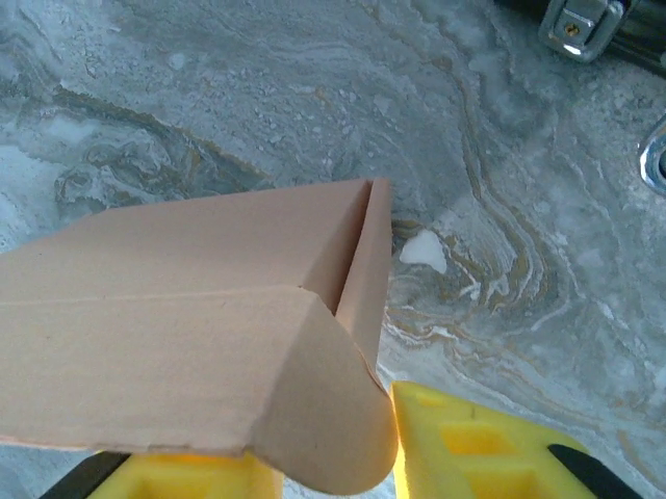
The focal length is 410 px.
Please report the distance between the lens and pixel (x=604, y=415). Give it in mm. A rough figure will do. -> 162
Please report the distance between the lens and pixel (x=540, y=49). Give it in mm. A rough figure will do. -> 183
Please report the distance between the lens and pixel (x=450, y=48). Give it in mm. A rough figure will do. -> 194
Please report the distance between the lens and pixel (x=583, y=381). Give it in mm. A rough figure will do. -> 166
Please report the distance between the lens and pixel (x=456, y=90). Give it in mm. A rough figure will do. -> 191
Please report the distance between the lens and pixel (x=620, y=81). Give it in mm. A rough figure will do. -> 173
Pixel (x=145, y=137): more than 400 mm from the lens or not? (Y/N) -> N
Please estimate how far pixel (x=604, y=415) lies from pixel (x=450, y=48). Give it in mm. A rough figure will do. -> 175
